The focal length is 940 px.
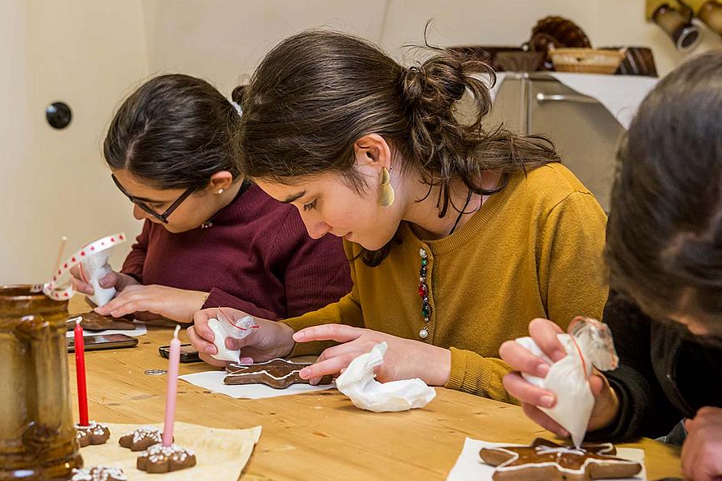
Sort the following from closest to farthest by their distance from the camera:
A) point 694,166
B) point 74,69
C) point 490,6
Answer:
point 694,166
point 74,69
point 490,6

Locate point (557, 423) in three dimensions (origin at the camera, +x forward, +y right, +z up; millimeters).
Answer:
(1132, 236, -220)

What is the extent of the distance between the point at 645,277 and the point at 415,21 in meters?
3.32

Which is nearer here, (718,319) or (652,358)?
(718,319)

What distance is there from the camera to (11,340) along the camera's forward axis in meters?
0.98

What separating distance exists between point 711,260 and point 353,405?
2.18ft

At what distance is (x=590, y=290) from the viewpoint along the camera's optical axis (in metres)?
1.51

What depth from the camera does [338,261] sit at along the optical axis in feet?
6.91

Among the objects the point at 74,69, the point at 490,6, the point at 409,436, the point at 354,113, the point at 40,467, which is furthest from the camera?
the point at 490,6

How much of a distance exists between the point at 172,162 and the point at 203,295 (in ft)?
1.00

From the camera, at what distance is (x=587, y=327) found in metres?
1.04

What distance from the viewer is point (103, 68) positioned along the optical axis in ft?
11.6

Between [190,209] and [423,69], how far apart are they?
0.82 meters

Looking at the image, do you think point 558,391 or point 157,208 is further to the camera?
point 157,208

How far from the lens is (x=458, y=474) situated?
40.5 inches

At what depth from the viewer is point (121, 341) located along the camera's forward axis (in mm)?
1866

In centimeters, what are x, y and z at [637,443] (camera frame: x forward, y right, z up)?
(117, 34, -25)

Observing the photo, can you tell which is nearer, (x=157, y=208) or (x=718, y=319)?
(x=718, y=319)

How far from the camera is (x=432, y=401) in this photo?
137 centimetres

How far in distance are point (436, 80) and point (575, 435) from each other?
2.37 feet

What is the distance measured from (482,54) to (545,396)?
2577 millimetres

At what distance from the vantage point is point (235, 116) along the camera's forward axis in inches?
85.3

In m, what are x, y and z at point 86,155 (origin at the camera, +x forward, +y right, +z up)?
(3.55, -1.03, 0.32)
